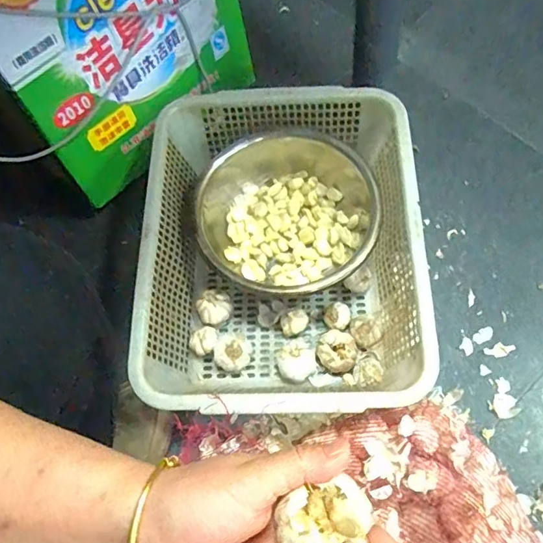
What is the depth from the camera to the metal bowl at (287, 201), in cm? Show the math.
Edge pixels: (193, 211), (381, 211)
Physical size across the view ≈ 29.0 cm
Size in pixels = 381 − 193 = 188 px
Focal length ≈ 490 px
Depth = focal length × physical size / size in pixels = 490 × 29.0 / 188 = 75.6 cm
